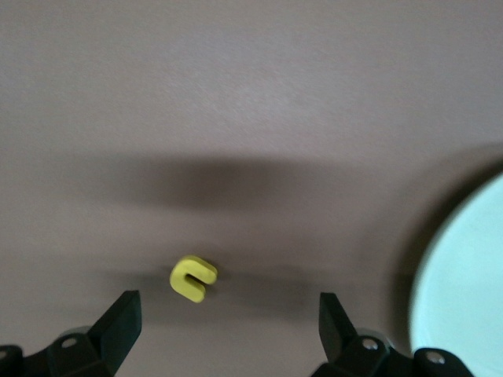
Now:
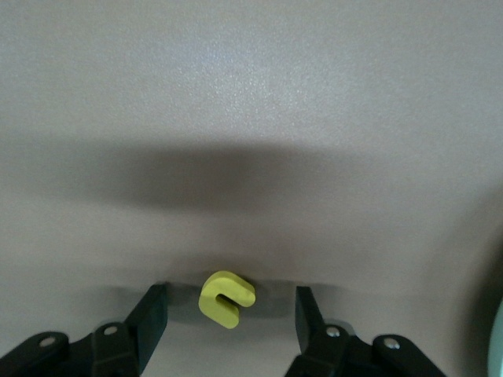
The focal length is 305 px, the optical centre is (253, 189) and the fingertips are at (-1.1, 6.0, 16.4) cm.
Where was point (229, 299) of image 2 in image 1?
[195, 278]
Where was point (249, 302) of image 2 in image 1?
[211, 280]
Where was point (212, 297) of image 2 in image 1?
[181, 276]
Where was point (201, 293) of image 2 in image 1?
[172, 273]
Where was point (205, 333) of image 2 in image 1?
[178, 307]
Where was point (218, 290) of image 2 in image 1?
[186, 270]
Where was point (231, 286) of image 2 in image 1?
[196, 267]
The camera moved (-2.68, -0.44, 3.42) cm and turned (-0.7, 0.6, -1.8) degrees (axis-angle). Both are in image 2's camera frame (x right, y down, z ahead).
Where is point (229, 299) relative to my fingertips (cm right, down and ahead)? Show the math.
Same point in image 1: (195, 278)
Lens distortion: small
With the camera's turn undone = (195, 278) rotated by (0.7, -0.6, 1.8) degrees = (189, 272)
Shift in x = 189 - 229 = -40 px
Pixels from centre = 189 - 253 = -64 px
Depth = (focal length * move right - pixels from centre * move ahead) / shift = (305 * (-2.68) - (-64) * 3.42) / (-40) = (-817.4 - (-218.88)) / (-40) = -598.52 / (-40) = 15.0 cm
Right of the camera = (x - centre x) * depth / focal length = (229 - 253) * 15.0 / 305 = -1.2 cm
Down from the camera = (y - centre y) * depth / focal length = (299 - 189) * 15.0 / 305 = 5.4 cm
Offset = (right, down, depth) - fingertips = (-1.2, 5.4, 15.0) - (-1.1, 6.0, 16.4) = (-0.1, -0.6, -1.4) cm
Would the fingertips close on that exact spot? yes
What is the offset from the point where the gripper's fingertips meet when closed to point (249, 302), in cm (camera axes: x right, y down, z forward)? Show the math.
Same point in image 1: (211, 280)
Lens distortion: small
With the camera's turn undone = (211, 280) rotated by (0.7, -0.6, 1.8) degrees = (205, 275)
Shift in x = 205 - 249 = -44 px
Pixels from centre = 205 - 253 = -48 px
Depth = (focal length * move right - pixels from centre * move ahead) / shift = (305 * (-2.68) - (-48) * 3.42) / (-44) = (-817.4 - (-164.16)) / (-44) = -653.24 / (-44) = 14.8 cm
Right of the camera = (x - centre x) * depth / focal length = (249 - 253) * 14.8 / 305 = -0.2 cm
Down from the camera = (y - centre y) * depth / focal length = (302 - 189) * 14.8 / 305 = 5.5 cm
Offset = (right, down, depth) - fingertips = (-0.2, 5.5, 14.8) - (-1.1, 6.0, 16.4) = (0.9, -0.5, -1.6) cm
Would the fingertips close on that exact spot? yes
